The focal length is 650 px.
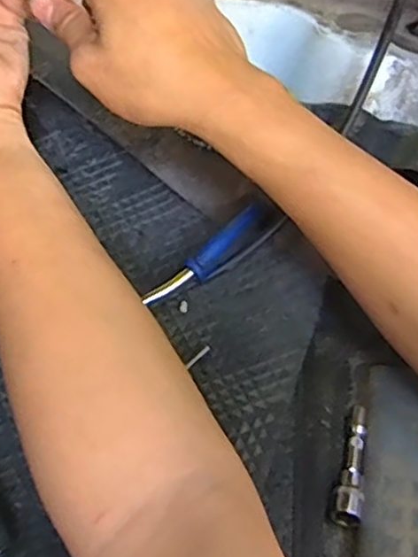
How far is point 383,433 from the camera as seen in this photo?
1.213 ft

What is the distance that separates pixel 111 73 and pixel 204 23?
5.9cm

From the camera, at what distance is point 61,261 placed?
33.4cm

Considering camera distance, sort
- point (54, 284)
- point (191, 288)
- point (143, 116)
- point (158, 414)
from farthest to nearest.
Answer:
point (191, 288)
point (143, 116)
point (54, 284)
point (158, 414)

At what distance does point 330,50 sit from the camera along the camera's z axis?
45.6cm

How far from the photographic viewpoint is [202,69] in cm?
34.5

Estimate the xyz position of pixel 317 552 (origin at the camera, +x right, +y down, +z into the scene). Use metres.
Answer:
(0.055, 0.139, 0.327)

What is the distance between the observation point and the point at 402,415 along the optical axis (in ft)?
1.247

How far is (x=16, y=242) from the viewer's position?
33.7 centimetres

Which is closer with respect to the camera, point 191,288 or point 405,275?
point 405,275

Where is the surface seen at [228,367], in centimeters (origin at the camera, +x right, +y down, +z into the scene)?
(1.2, 5.4, 39.5)

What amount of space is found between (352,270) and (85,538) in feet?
0.624

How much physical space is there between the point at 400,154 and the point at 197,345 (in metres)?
0.170

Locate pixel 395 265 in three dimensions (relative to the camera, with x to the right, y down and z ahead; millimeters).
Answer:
(97, -7, 336)

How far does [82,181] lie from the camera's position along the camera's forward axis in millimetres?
473

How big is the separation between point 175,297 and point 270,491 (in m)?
0.140

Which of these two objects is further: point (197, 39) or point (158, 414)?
point (197, 39)

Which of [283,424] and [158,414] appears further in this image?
[283,424]

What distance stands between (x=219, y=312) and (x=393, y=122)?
0.166 metres

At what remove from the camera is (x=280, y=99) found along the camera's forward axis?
35.3cm

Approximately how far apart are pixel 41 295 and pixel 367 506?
0.658 feet

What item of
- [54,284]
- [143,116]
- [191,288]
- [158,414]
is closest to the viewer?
[158,414]

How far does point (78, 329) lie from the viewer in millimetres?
311
